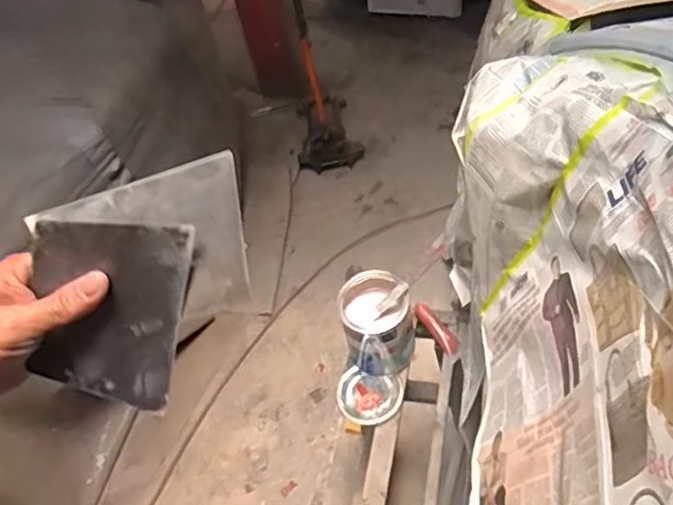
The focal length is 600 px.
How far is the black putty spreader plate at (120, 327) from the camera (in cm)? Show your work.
Edges: (136, 224), (136, 410)
Real size ~ 12.4 cm
Apparent size = 410 - 224 = 186 px
Distance = focal length * real size / apparent size = 600 * 12.4 / 186 = 40.0 cm
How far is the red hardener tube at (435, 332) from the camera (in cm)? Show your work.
Edges: (414, 304), (456, 352)
Real size ~ 16.2 cm
Apparent size = sqrt((456 - 414)**2 + (352 - 304)**2) = 64 px
Distance = focal length * real size / apparent size = 600 * 16.2 / 64 = 151.9 cm
